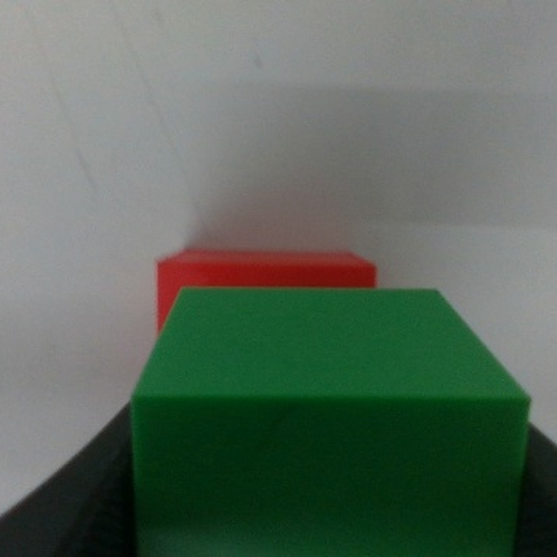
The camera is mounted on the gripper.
1. whats the distance to the small matte green cube at (330, 407) from the gripper fingers
A) 2.8 centimeters
B) 5.1 centimeters
A
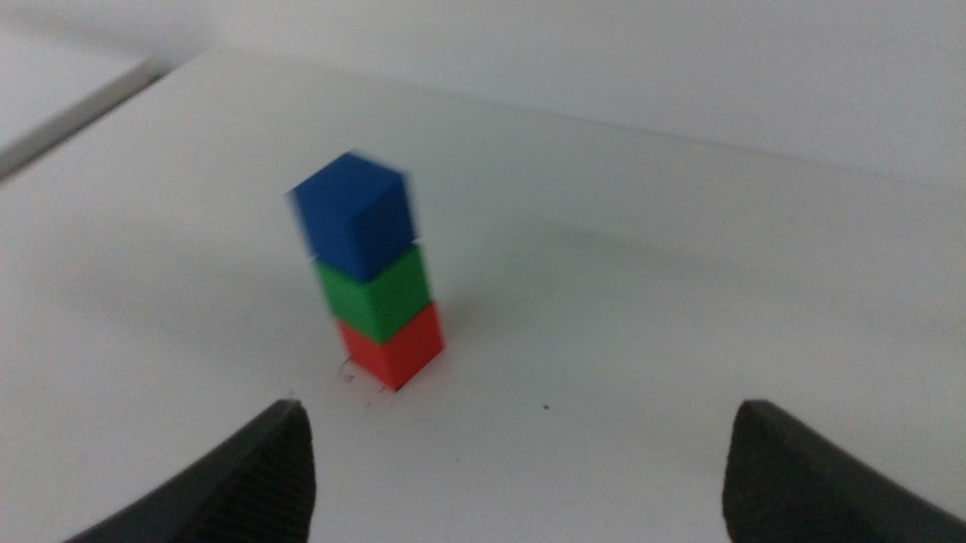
2. whats the distance to the small matte blue cube at (350, 198) from the gripper fingers
A) 49.9 centimeters
B) 29.0 centimeters
C) 16.8 centimeters
D) 85.9 centimeters
B
